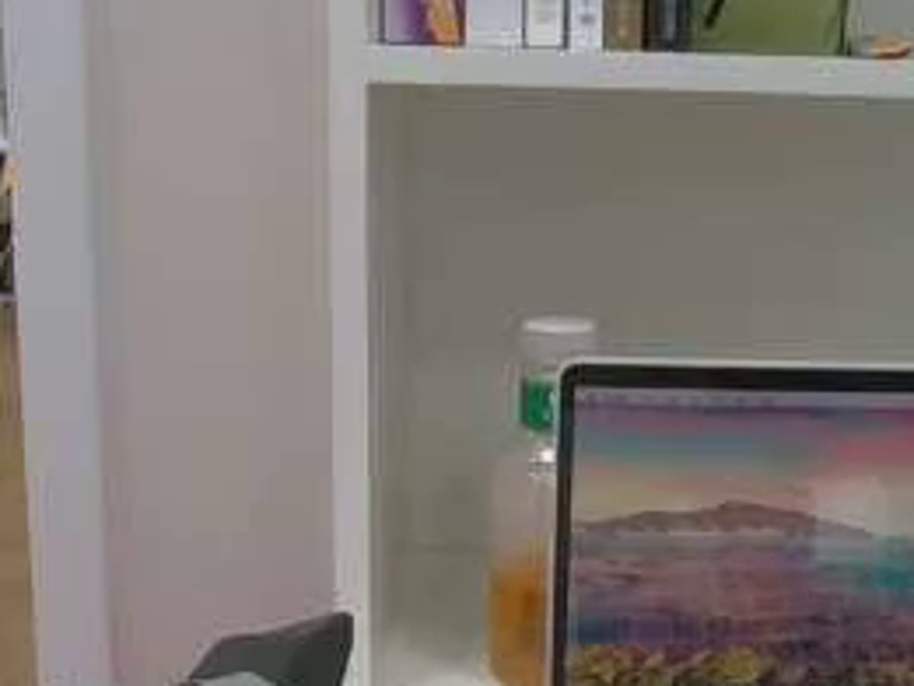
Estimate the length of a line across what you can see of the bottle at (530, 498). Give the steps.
True size: about 20.6 cm
Opposite edges: (504, 683), (556, 319)
Apparent size = sqrt((556 - 504)^2 + (683 - 319)^2) = 368 px
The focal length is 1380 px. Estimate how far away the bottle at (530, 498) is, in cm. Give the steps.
Distance = focal length * true size / apparent size = 1380 * 20.6 / 368 = 77.3 cm
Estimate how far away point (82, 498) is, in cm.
94.7
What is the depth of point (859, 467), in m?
0.625
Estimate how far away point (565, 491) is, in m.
0.626
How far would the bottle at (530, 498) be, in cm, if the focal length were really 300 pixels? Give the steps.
Distance = focal length * true size / apparent size = 300 * 20.6 / 368 = 16.8 cm
